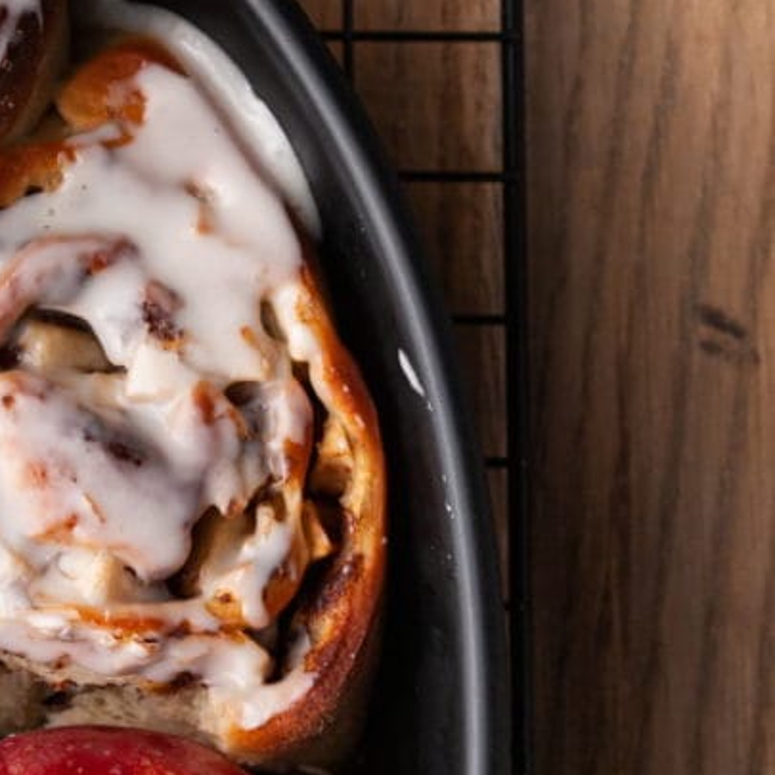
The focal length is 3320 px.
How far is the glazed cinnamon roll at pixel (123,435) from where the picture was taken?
Approximately 18.4 inches
